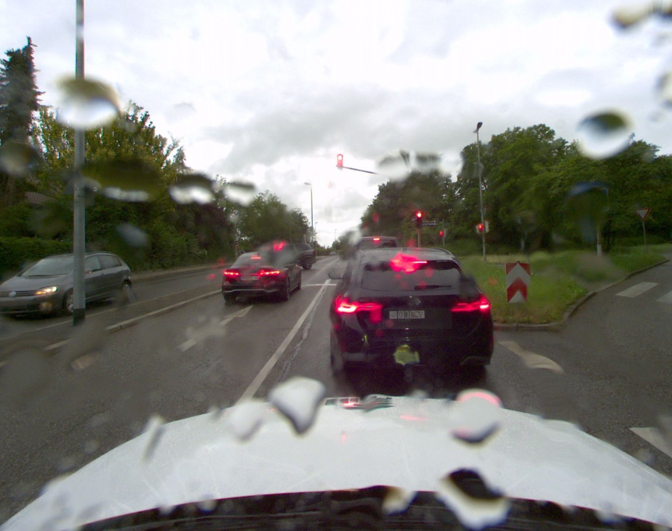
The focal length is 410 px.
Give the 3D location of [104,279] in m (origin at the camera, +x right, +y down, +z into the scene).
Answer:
(-6.68, 0.36, 12.18)

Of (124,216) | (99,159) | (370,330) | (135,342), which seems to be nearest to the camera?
(370,330)

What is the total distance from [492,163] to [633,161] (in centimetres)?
3121

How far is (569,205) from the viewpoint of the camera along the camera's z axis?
17.4 metres

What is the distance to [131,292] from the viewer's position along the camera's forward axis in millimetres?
13725

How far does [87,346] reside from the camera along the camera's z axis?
22.6ft

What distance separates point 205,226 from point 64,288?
31036 millimetres

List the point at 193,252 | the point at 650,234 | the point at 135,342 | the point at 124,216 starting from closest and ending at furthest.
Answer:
the point at 135,342
the point at 124,216
the point at 193,252
the point at 650,234

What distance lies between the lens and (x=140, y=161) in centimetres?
2765

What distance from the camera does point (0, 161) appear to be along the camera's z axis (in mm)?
26777

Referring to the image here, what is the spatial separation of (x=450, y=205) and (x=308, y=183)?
20.1 m

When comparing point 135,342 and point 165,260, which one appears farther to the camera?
point 165,260

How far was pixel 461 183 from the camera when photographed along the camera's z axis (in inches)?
2007

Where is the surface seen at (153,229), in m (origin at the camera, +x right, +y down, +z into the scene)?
(-14.49, -2.91, 33.02)

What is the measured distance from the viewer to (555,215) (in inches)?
757

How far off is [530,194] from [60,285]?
18.6 m

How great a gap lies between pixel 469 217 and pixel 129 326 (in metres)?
44.1

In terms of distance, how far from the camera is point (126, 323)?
8531 millimetres

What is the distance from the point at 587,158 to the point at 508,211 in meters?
32.2

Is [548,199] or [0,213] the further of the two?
[0,213]

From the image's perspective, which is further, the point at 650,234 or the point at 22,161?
the point at 650,234

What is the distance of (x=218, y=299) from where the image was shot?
40.3ft

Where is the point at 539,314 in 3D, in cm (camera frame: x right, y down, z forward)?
(375, 87, 736)
